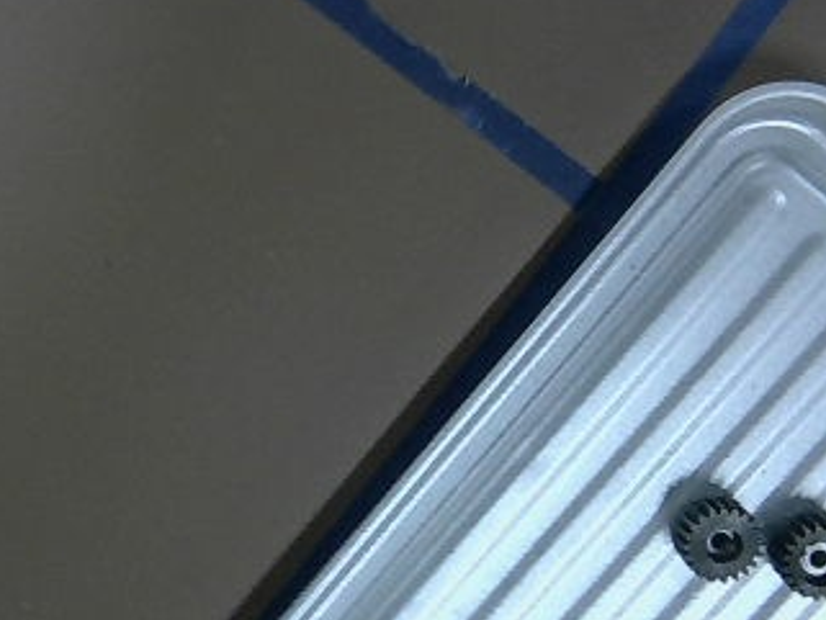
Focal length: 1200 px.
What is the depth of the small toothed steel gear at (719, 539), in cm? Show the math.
Physical span ≈ 2.2 cm
Edges: (685, 505), (747, 567)
Span in pixels = sqrt((747 - 685)^2 + (567 - 505)^2) = 88 px
Depth = focal length * physical span / span in pixels = 1200 * 2.2 / 88 = 30.0 cm
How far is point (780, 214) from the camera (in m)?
0.309
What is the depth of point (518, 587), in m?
0.331
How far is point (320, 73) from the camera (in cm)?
31.1
